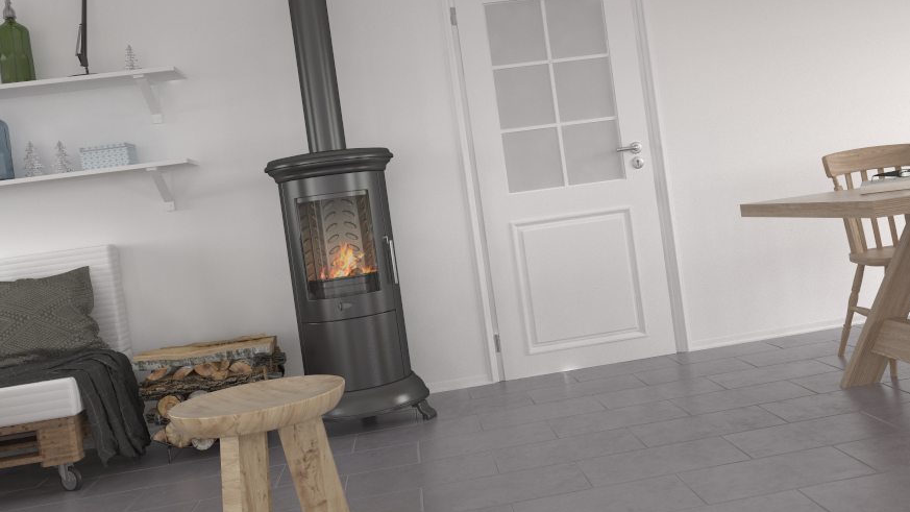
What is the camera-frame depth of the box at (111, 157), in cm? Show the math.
Opposite edges: (80, 159), (136, 152)
Real span across the view ~ 25.0 cm
Span in pixels = sqrt((136 - 80)**2 + (159 - 152)**2) = 56 px
Focal length ~ 920 px
Depth = focal length * real span / span in pixels = 920 * 25.0 / 56 = 410.7 cm
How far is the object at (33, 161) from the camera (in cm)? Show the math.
Opposite edges: (31, 141), (33, 176)
Real span across the view ~ 15.9 cm
Span in pixels = sqrt((33 - 31)**2 + (176 - 141)**2) = 35 px
Depth = focal length * real span / span in pixels = 920 * 15.9 / 35 = 417.9 cm
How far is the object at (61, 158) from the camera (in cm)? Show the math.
Opposite edges: (59, 140), (62, 172)
Real span across the view ~ 14.5 cm
Span in pixels = sqrt((62 - 59)**2 + (172 - 140)**2) = 32 px
Depth = focal length * real span / span in pixels = 920 * 14.5 / 32 = 416.9 cm
